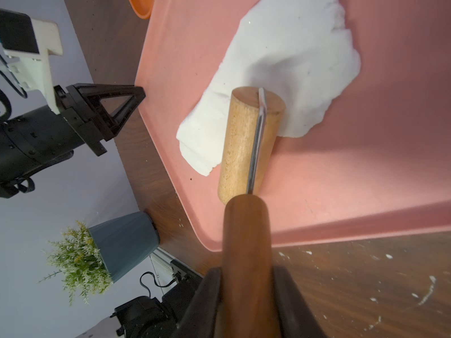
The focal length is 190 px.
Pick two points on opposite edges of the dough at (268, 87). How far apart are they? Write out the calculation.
Real span ≈ 9.1 cm
Edge pixels: (225, 53), (316, 124)
Apparent span = sqrt((316 - 225)^2 + (124 - 53)^2) = 115 px
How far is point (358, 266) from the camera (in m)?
0.15
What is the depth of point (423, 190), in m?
0.11
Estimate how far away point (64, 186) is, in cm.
53.7
